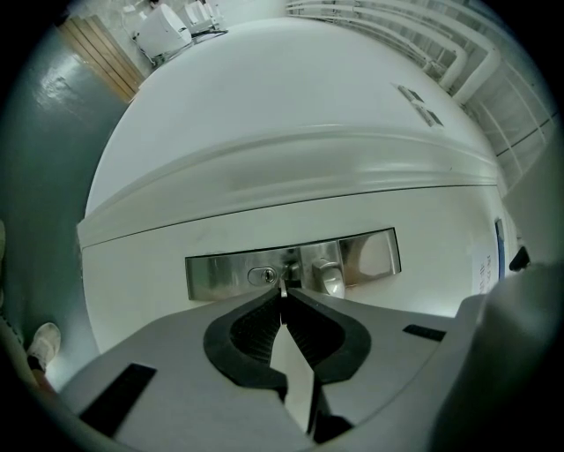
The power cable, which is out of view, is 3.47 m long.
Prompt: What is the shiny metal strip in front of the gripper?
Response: It is a metal lock plate with a keyhole.

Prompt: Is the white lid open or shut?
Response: Shut

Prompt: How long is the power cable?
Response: 3.47 m

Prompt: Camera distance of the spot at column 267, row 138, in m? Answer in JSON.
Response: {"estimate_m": 0.177}

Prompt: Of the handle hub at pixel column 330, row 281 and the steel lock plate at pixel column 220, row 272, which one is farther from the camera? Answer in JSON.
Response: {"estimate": "steel lock plate"}

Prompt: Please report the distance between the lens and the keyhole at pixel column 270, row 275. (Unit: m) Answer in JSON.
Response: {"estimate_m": 0.163}

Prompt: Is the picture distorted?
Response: Yes, it has a strong fisheye curve with dark corners.

